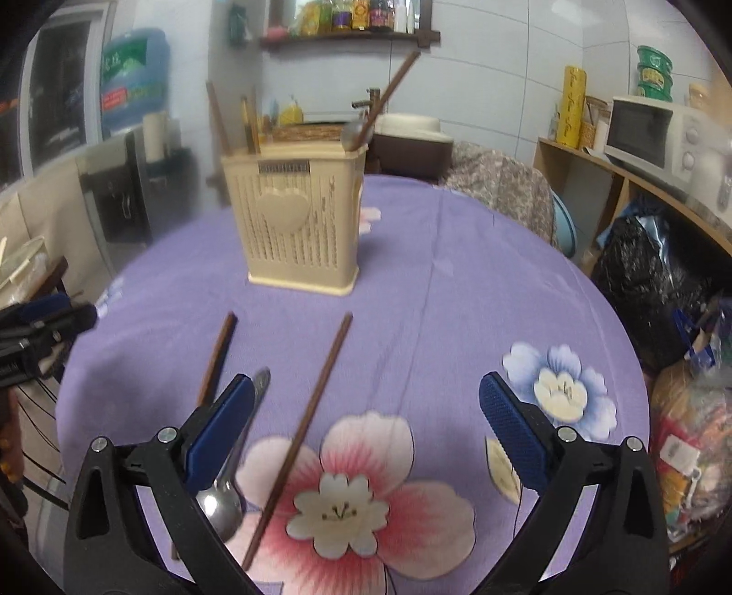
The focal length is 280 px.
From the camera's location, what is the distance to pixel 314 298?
30.9 cm

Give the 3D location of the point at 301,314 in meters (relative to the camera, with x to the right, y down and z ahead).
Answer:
(-0.068, 0.020, 0.287)

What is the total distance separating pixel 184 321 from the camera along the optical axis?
0.874 ft

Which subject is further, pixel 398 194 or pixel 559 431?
pixel 398 194

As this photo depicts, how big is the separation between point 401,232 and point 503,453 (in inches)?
13.85

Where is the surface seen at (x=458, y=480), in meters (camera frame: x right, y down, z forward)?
(0.064, 0.129, 0.159)

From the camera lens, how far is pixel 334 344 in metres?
0.26

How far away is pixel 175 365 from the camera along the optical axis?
0.721 ft

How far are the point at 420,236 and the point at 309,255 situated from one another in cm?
20.8

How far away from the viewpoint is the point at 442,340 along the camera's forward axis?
266 millimetres

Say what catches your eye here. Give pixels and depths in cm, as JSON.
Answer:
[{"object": "shiny steel spoon", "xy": [227, 496], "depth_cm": 13.2}]

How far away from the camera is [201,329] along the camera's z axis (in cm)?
26.0

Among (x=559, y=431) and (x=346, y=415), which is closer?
(x=559, y=431)

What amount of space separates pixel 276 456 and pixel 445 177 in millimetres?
826

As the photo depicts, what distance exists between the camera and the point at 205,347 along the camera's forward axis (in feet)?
0.80

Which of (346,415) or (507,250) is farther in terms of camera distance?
(507,250)

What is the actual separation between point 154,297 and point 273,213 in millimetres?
207

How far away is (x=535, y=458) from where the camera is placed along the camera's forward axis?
61 mm
